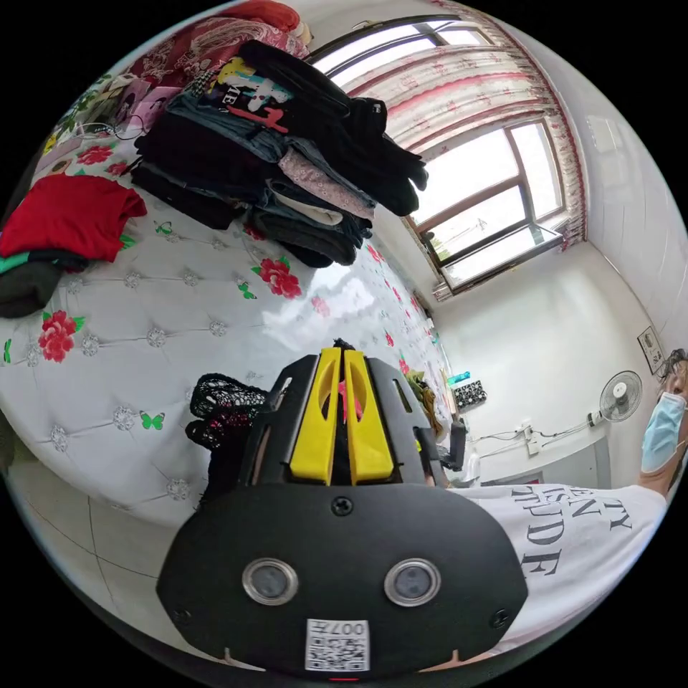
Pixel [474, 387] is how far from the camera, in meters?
1.98
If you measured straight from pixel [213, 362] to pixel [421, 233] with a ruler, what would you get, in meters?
2.59
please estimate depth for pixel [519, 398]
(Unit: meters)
1.66
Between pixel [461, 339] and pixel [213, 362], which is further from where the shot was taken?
pixel [461, 339]
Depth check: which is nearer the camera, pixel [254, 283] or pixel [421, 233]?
pixel [254, 283]
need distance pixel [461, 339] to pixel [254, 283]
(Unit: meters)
2.50
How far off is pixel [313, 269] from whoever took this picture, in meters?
0.72
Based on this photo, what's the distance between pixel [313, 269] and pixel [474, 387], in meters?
2.13
